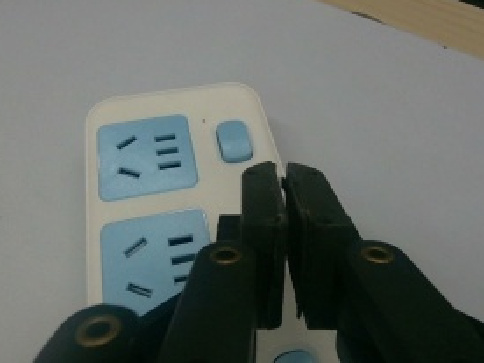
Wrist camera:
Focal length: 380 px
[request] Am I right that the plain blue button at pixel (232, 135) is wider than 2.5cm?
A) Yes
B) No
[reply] B
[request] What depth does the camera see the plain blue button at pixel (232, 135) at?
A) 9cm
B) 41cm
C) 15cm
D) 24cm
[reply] C
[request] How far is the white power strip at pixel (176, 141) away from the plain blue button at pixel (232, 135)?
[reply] 2cm
